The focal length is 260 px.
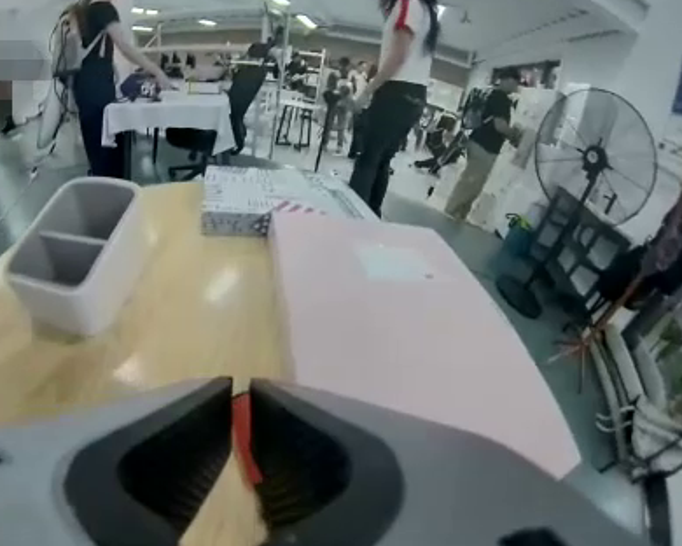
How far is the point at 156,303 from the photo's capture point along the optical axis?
20.2 centimetres

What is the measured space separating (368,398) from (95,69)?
1884 millimetres

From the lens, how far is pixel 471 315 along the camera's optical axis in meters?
0.270

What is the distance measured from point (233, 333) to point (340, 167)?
377.4 cm

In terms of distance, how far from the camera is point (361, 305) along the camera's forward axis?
0.233 metres

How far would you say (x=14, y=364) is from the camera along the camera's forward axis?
0.097m

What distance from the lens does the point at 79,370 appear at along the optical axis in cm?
12.9

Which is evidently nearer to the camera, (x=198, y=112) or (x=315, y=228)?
(x=315, y=228)

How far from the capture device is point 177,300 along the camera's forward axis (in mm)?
215

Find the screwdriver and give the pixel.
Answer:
[242,441]

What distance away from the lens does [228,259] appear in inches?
11.00

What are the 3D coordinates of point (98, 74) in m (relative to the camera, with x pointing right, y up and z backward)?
(-1.242, 1.145, -0.809)

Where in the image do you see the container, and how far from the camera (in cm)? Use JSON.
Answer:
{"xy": [72, 266], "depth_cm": 15.5}

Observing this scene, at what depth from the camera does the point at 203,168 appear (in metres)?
1.781

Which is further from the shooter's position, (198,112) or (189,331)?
(198,112)

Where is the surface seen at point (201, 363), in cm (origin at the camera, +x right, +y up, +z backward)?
(-10.3, -7.4, -18.2)

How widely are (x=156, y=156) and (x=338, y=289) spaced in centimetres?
289.5

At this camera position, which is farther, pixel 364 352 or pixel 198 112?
pixel 198 112

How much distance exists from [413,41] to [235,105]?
1.218 metres
